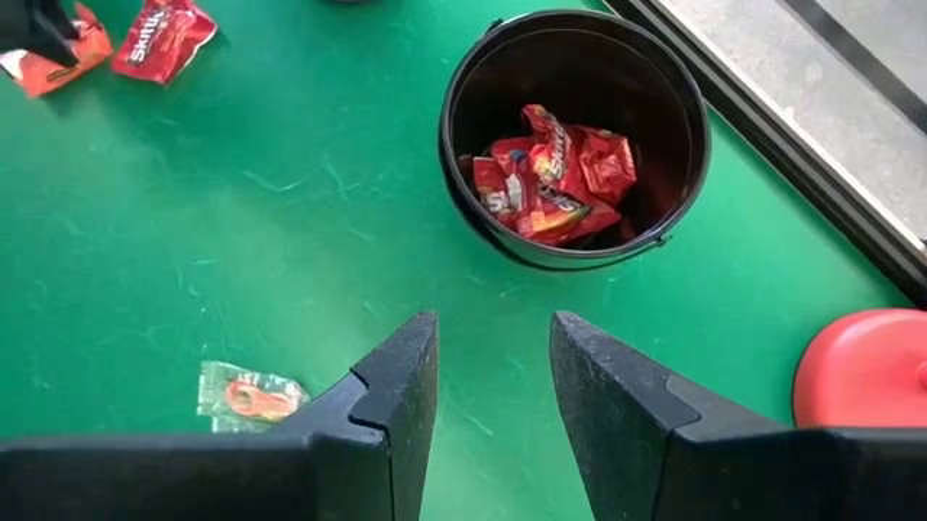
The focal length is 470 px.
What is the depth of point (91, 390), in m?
0.336
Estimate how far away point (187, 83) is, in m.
0.382
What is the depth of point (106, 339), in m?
0.343
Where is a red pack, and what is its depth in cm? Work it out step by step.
Pixel: (171, 29)
Edge pixels: (133, 24), (192, 57)
Size in pixels = √((192 - 133)² + (57 - 24)²) = 68 px
Actual size ≈ 5.6 cm
Depth = focal length × actual size / size in pixels = 470 × 5.6 / 68 = 38.7 cm
